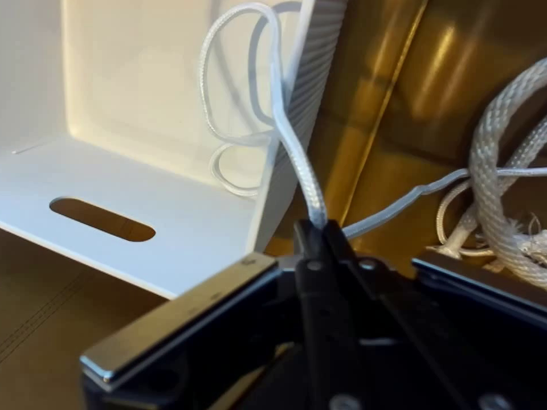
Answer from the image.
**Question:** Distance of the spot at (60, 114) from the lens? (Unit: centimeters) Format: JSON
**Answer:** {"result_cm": 43}

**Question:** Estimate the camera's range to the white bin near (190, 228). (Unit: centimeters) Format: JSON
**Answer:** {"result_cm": 36}

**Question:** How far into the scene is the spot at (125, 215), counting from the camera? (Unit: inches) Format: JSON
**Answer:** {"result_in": 14}

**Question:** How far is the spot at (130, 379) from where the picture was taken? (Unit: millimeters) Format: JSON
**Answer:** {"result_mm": 83}

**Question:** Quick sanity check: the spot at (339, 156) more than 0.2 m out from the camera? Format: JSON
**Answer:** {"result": true}

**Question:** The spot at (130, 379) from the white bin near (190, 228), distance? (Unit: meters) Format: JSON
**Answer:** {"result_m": 0.28}

